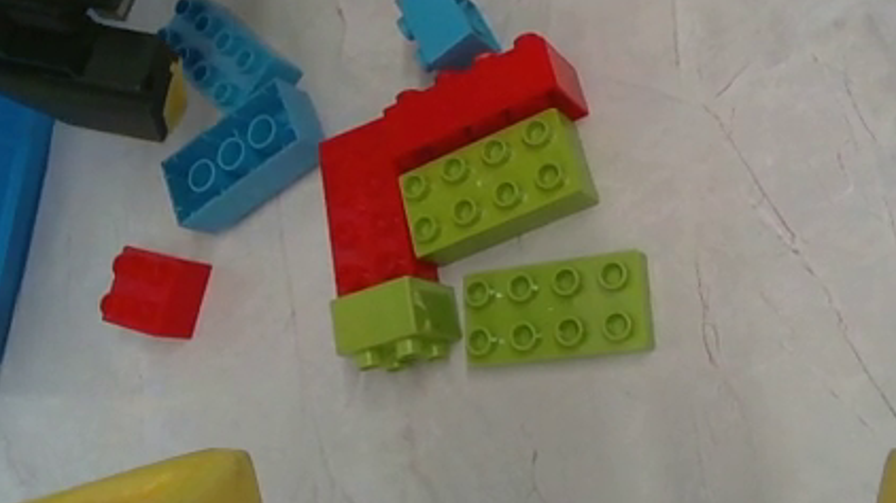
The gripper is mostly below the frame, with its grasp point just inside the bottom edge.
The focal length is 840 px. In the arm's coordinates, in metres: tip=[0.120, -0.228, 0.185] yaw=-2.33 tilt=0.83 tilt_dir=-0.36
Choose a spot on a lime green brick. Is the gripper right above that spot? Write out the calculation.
Lime green brick: at (395, 323)
Where the gripper would land: (790, 451)
Error right in the picture ≈ -0.116 m
Error up in the picture ≈ 0.040 m
Picture right, in the arm's axes = (cos(yaw), sin(yaw)) = (cos(-2.33), sin(-2.33)) = (-0.688, -0.725)
Picture up, in the arm's axes = (-sin(yaw), cos(yaw)) = (0.725, -0.688)
Move = error right * picture right + error up * picture up = -0.116 * (-0.688, -0.725) + 0.040 * (0.725, -0.688) = (0.109, 0.057) m
Target = tip + move = (0.120, -0.228) + (0.109, 0.057) = (0.229, -0.171) m
Length of the move = sqrt(0.109^2 + 0.057^2) = 0.123 m
Lined up (within 0.02 m)? 0.123 >= 0.02, so no
